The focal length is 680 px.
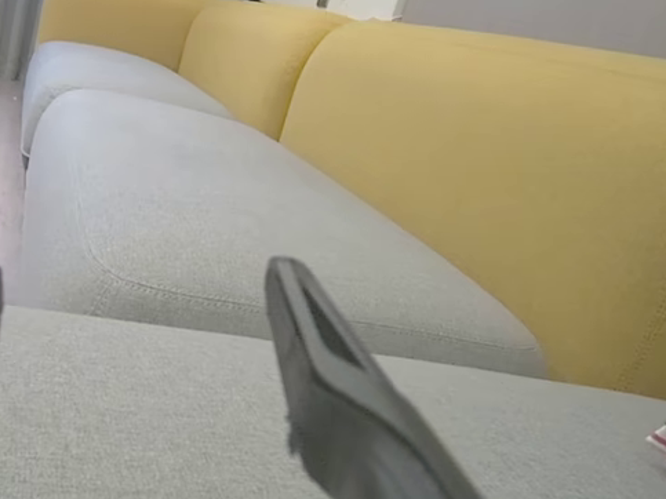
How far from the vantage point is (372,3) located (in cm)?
211.2

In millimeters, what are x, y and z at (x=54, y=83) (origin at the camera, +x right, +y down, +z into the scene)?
(-709, -438, 1641)

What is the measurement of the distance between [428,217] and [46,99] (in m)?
1.058

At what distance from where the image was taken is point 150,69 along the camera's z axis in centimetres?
217.4

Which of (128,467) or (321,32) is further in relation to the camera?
(321,32)

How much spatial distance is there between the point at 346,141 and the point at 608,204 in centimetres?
64.8

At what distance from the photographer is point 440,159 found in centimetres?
117.4

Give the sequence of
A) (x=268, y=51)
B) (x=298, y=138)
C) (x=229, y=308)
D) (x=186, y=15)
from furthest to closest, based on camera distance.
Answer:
(x=186, y=15) > (x=268, y=51) > (x=298, y=138) > (x=229, y=308)

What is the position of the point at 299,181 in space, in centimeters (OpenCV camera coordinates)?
(-5.4, -11.0, 111.8)

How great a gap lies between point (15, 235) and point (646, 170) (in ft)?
3.926

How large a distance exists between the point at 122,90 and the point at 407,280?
1.066m

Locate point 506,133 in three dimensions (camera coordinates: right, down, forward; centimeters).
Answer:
(23.5, -16.6, 105.7)

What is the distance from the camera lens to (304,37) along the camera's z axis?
1.776m

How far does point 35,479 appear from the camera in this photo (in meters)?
0.263

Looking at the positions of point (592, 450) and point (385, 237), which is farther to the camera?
point (385, 237)

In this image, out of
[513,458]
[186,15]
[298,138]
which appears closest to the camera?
[513,458]

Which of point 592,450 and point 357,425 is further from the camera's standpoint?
point 592,450

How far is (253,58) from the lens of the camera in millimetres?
1986

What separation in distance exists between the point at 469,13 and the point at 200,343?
57.75 inches

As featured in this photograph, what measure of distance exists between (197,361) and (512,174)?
707 mm

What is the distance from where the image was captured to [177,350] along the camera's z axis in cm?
43.2

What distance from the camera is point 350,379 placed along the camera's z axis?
0.084 m

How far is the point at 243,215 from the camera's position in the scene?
0.813m
